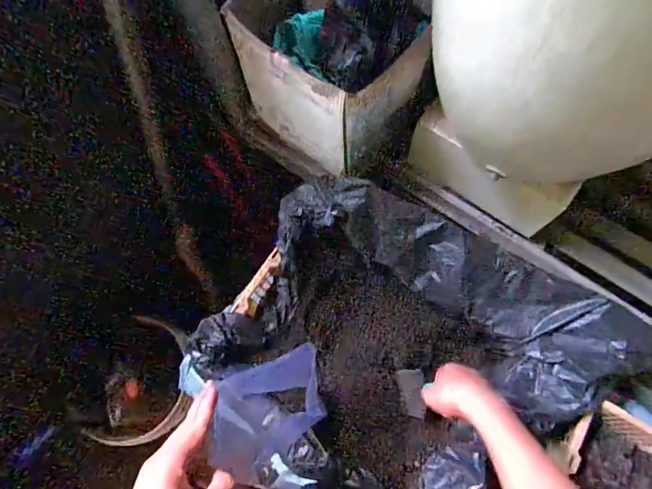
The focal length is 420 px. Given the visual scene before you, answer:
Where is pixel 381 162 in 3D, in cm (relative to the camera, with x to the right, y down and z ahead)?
(10.6, -15.5, 80.9)

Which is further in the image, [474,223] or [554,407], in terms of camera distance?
[474,223]

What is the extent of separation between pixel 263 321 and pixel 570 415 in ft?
1.755

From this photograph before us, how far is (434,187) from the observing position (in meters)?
0.827

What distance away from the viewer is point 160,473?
374 mm

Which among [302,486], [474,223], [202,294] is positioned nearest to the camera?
[302,486]

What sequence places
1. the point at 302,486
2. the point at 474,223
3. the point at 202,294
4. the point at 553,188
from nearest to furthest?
the point at 302,486 < the point at 553,188 < the point at 474,223 < the point at 202,294

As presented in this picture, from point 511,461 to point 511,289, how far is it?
340 millimetres

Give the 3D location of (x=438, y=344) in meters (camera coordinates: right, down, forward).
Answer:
(0.199, 0.178, 0.737)

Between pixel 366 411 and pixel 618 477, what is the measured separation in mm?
434

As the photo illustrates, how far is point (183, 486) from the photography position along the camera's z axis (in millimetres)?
366

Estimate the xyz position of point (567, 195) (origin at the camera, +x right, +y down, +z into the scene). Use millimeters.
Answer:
(402, -80, 696)

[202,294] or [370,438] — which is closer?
[370,438]

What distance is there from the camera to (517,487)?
40.9 cm

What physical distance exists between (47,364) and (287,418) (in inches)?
23.80

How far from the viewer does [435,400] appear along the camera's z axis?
55.4cm

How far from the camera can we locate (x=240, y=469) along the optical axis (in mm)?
627

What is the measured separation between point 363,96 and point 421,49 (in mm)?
141

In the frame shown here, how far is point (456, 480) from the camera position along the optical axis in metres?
0.585

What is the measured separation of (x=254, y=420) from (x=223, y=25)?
2.193 feet

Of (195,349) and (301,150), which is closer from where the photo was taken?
(195,349)

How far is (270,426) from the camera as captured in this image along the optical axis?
664 millimetres

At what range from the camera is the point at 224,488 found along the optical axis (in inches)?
15.13
